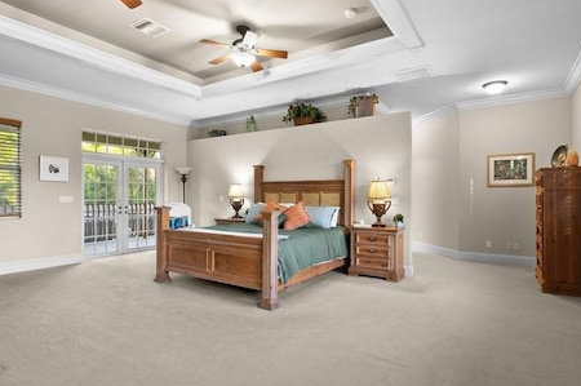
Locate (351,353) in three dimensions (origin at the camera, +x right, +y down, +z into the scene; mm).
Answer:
(445, 1170, 2477)

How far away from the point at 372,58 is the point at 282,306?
3.13 meters

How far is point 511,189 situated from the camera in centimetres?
573

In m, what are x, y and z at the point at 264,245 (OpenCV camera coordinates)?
(-0.28, 0.56, 3.61)

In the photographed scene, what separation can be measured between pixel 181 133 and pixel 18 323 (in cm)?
543

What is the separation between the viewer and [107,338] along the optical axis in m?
2.70

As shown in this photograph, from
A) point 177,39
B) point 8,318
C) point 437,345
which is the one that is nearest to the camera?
point 437,345

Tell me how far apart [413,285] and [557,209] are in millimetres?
1869

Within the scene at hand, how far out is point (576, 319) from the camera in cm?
318

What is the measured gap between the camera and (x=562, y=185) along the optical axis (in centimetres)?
401

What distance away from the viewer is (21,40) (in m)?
3.80

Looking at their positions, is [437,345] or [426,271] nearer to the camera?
[437,345]

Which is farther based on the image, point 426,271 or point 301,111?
point 301,111

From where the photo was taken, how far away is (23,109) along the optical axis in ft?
17.4

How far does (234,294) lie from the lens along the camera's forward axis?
3964 mm

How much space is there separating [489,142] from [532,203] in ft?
3.93

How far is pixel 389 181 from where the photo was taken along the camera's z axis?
5221 mm

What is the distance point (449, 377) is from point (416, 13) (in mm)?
3105

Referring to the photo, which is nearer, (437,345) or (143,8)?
(437,345)

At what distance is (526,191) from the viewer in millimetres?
5632

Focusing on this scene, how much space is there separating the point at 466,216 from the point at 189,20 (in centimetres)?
537

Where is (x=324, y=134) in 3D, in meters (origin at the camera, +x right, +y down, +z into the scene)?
(0.58, -0.99, 5.89)

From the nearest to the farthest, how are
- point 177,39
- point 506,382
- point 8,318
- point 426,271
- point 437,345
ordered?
point 506,382 < point 437,345 < point 8,318 < point 177,39 < point 426,271
